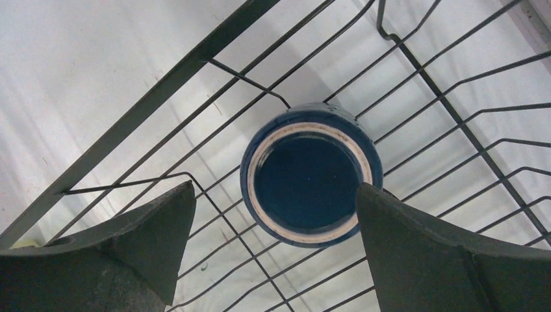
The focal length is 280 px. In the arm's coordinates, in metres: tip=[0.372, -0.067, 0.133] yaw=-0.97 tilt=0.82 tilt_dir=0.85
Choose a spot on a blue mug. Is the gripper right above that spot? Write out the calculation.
Blue mug: pixel (286, 151)
Where the gripper would land: (283, 180)
Error right in the picture ≈ 0.002 m
Error up in the picture ≈ 0.018 m
Picture right, in the arm's axes = (cos(yaw), sin(yaw)) = (cos(-0.97), sin(-0.97)) = (0.565, -0.825)
Picture up, in the arm's axes = (-sin(yaw), cos(yaw)) = (0.825, 0.565)
Move = error right * picture right + error up * picture up = 0.002 * (0.565, -0.825) + 0.018 * (0.825, 0.565) = (0.016, 0.009) m
Goal = tip + move = (0.372, -0.067) + (0.016, 0.009) = (0.388, -0.058) m
Distance to move = sqrt(0.016^2 + 0.009^2) = 0.018 m
Lined up (within 0.02 m)? 0.018 < 0.02, so yes
